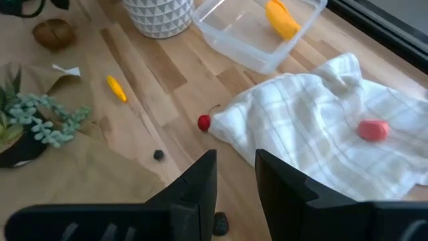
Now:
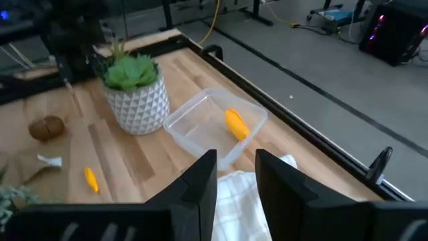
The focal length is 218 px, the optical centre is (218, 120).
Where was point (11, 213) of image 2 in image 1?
[40, 121]
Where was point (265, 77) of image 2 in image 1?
out of view
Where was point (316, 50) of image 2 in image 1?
out of view
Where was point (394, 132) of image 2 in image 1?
out of view
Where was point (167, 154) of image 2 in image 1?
[198, 59]
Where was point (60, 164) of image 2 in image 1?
[79, 73]
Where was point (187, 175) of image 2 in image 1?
on the gripper
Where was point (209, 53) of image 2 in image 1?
out of view
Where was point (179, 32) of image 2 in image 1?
out of view
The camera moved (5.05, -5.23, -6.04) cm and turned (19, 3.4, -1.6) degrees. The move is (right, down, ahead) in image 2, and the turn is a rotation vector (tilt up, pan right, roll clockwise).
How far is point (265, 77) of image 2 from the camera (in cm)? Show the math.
In image 1: out of view, so can't triangulate
Depth ≈ 221.8 cm
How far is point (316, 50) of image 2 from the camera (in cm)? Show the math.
In image 1: out of view, so can't triangulate
Depth ≈ 261.8 cm
